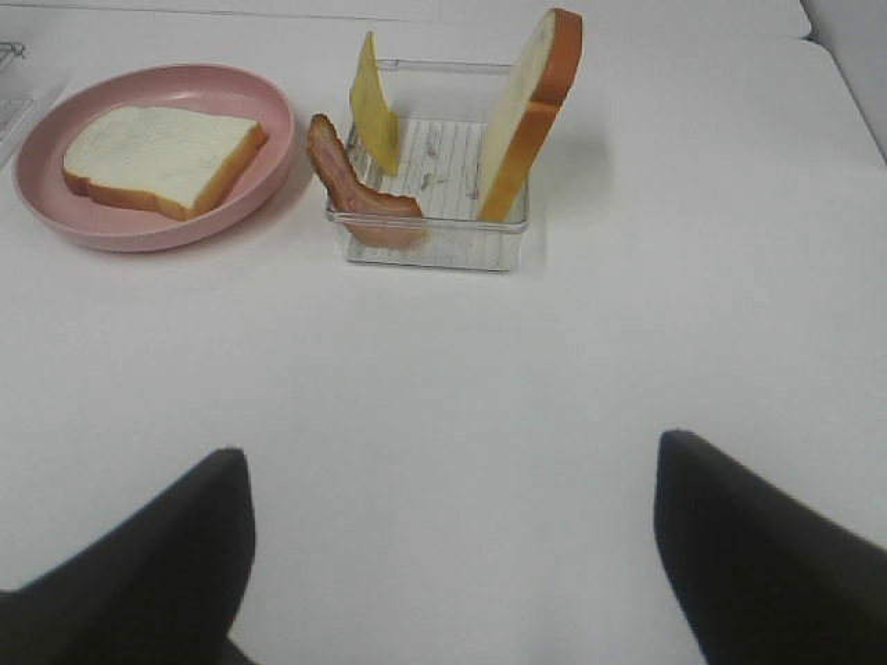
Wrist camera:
The TCP must translate sideways to align with the bacon strip located at (352,197), by 53 mm left.
The bacon strip located at (352,197) lies ahead of the gripper tips, along the gripper axis, by 353 mm.
